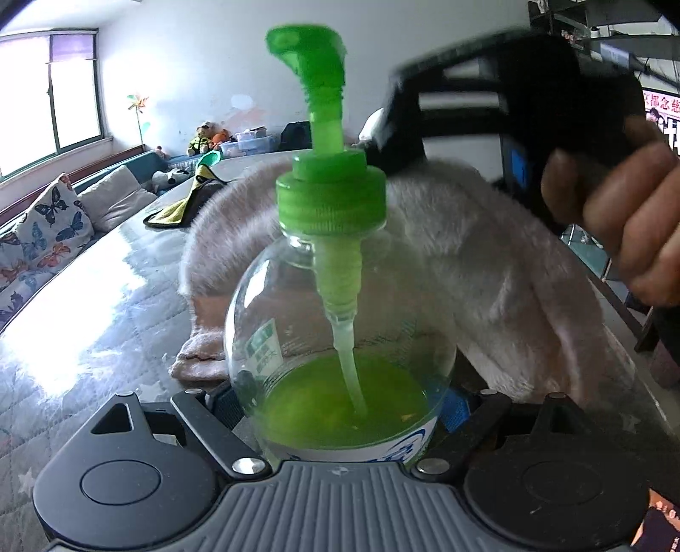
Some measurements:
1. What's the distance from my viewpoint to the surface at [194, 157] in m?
2.23
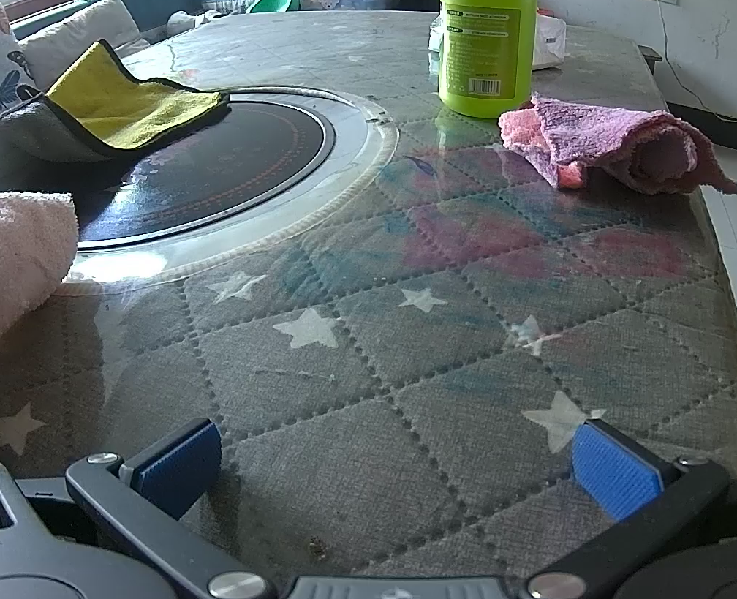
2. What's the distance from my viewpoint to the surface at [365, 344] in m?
0.20
